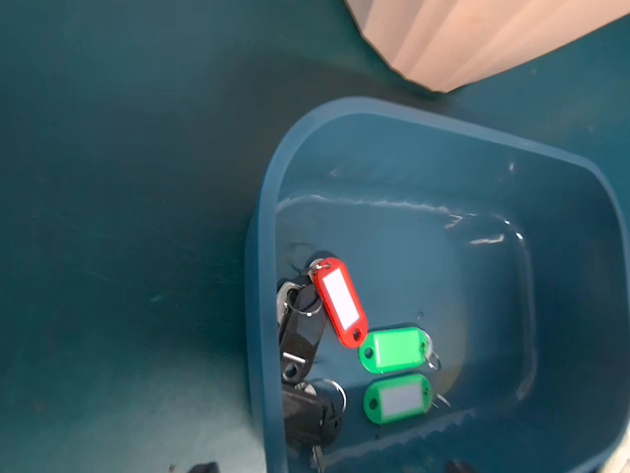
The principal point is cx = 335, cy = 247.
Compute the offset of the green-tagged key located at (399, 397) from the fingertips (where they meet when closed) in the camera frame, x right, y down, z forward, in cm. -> (3.8, 1.9, 9.9)
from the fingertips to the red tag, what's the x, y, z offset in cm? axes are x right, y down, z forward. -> (0.0, -4.4, 7.5)
